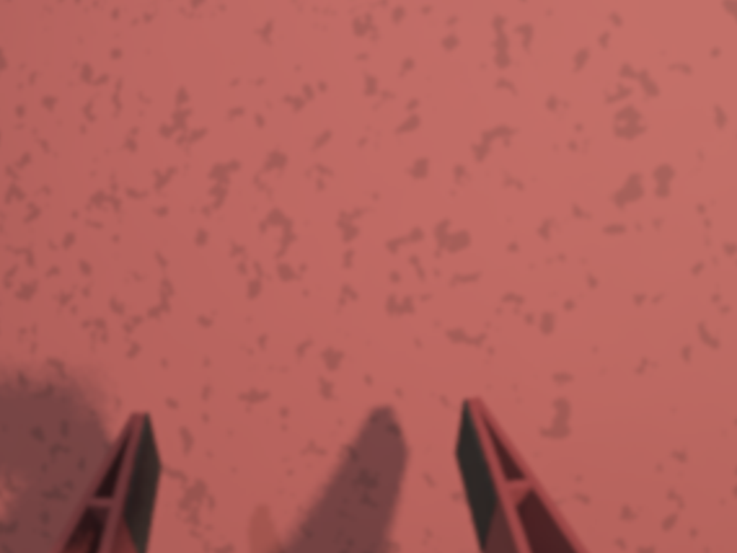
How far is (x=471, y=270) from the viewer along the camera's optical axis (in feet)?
0.549

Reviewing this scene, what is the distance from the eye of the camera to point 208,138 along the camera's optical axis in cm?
18.6

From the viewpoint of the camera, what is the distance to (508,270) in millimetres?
165

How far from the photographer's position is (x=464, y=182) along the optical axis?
16.7 cm

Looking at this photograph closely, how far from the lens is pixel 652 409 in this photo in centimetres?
15.6

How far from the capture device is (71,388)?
0.668 feet

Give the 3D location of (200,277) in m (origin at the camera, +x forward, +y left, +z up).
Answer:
(0.188, 0.048, -0.001)

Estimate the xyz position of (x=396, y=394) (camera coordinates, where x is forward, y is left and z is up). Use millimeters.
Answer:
(174, -8, -31)

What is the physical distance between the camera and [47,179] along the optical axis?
0.203 m

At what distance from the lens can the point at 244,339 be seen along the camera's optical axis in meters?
0.185

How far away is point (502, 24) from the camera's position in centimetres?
16.2

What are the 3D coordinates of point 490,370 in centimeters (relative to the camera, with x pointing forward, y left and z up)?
(16.7, -3.1, -2.4)
